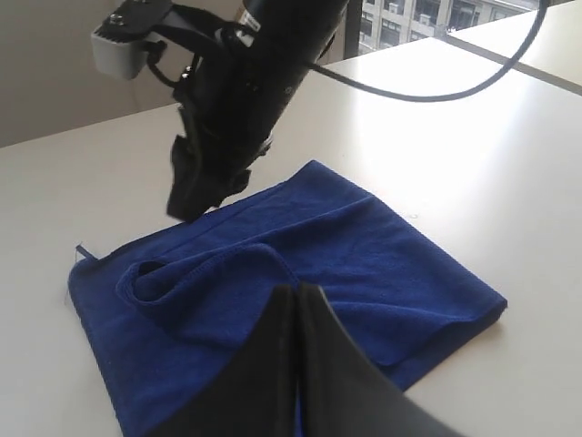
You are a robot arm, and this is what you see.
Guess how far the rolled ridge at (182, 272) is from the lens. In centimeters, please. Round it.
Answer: around 43 centimeters
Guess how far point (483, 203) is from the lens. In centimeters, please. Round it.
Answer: around 52 centimeters
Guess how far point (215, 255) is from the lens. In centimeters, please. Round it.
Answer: around 45 centimeters
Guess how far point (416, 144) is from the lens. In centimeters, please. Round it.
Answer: around 63 centimeters
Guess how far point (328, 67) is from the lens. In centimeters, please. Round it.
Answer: around 85 centimeters
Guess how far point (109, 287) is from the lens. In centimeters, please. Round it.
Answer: around 43 centimeters
